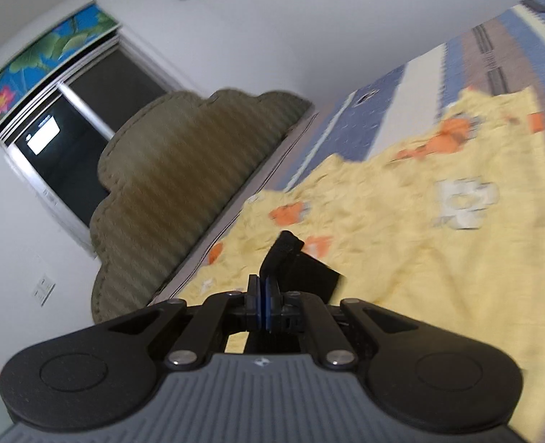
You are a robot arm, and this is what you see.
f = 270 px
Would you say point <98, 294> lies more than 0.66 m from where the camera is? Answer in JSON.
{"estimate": true}
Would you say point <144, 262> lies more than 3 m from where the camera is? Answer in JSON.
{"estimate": false}
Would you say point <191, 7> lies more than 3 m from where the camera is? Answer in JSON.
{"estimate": false}
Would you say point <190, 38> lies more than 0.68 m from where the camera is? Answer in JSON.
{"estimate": true}
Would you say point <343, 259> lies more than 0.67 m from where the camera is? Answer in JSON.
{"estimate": false}
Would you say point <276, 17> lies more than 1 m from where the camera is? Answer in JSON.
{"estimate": true}
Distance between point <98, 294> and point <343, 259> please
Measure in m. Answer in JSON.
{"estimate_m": 1.27}
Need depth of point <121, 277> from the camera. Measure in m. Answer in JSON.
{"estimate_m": 1.17}
